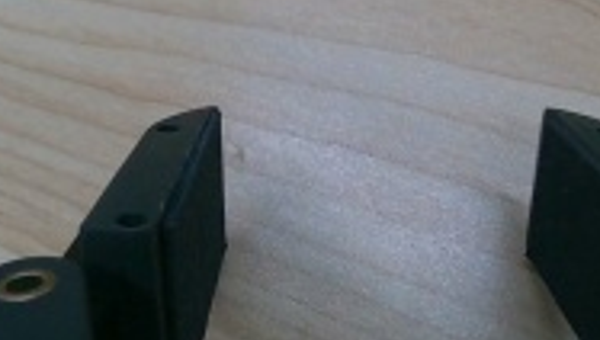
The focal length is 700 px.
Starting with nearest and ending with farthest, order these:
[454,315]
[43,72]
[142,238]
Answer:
[142,238], [454,315], [43,72]

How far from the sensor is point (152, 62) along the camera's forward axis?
5.07 inches

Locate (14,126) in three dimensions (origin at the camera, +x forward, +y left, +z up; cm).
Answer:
(12.5, 5.0, 0.8)

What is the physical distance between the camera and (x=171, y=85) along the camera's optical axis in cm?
12.6

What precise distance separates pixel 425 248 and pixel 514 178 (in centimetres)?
2.0

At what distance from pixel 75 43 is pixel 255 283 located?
59mm

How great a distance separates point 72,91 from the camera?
5.01 inches

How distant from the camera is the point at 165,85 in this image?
126 mm

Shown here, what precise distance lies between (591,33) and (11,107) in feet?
0.349

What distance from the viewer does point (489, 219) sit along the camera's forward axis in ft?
0.366

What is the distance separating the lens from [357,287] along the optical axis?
108 mm

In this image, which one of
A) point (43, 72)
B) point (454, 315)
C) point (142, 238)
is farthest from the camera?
point (43, 72)

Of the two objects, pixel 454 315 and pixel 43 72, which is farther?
pixel 43 72

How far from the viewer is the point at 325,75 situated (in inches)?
4.93

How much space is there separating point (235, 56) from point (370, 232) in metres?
0.042

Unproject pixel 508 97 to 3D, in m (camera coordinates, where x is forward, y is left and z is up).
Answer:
(0.121, -0.037, 0.013)

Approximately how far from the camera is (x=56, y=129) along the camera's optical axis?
12.4 centimetres

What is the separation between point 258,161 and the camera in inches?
4.67

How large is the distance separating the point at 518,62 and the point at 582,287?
0.054 meters

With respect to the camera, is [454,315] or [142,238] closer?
[142,238]

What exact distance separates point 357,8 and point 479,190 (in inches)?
1.68

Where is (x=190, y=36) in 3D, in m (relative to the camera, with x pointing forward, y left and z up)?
(0.131, 0.020, 0.025)
